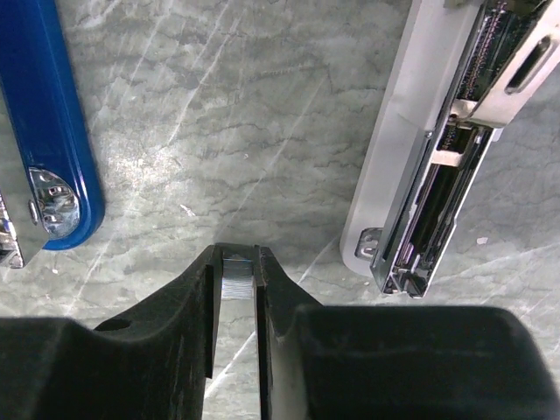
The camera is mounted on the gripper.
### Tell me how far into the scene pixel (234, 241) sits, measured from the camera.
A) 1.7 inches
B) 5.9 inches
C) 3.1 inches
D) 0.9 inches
B) 5.9 inches

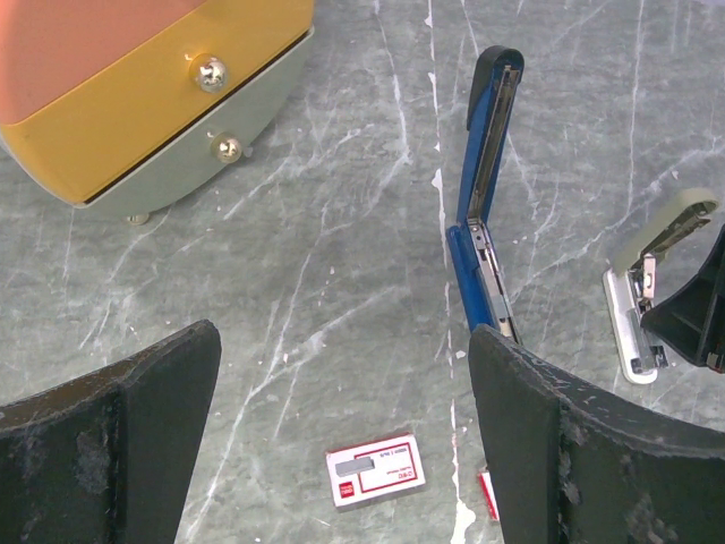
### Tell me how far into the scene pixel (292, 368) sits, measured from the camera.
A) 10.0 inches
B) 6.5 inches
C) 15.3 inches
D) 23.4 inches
C) 15.3 inches

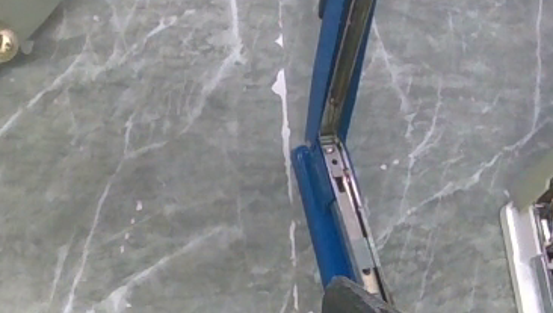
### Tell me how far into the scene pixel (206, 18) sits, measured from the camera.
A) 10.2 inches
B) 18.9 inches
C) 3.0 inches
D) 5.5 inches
B) 18.9 inches

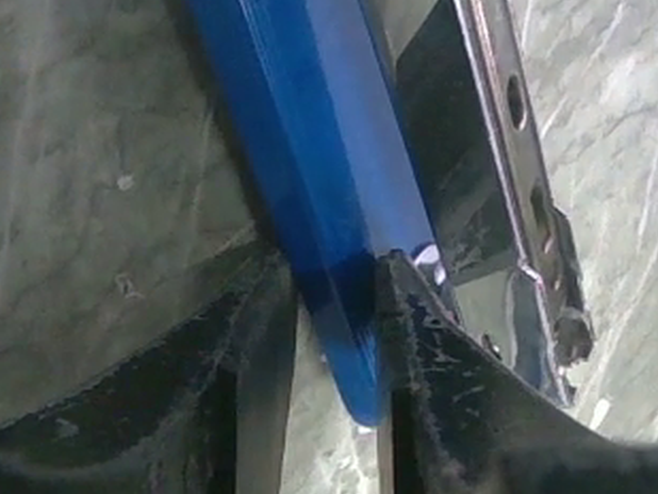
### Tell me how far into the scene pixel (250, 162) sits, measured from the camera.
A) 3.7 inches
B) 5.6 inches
B) 5.6 inches

